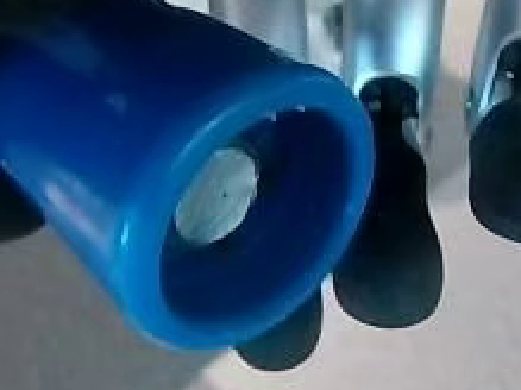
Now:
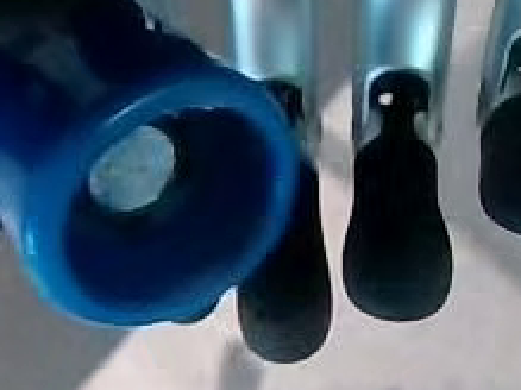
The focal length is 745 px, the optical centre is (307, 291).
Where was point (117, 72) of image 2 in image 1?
on the gripper
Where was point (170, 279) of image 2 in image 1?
on the gripper
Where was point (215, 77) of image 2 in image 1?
on the gripper
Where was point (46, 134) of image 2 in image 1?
on the gripper
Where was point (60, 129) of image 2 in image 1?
on the gripper
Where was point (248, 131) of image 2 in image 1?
on the gripper
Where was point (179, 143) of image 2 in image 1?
on the gripper
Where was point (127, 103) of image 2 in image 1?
on the gripper
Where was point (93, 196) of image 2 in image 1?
on the gripper
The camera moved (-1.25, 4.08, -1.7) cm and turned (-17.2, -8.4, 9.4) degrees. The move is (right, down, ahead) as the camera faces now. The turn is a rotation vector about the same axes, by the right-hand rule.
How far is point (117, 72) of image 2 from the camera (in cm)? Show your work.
Same point in image 1: it moves with the camera, so can't triangulate
Depth ≈ 6.6 cm
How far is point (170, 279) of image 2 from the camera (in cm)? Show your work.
Same point in image 1: it moves with the camera, so can't triangulate
Depth ≈ 7.9 cm
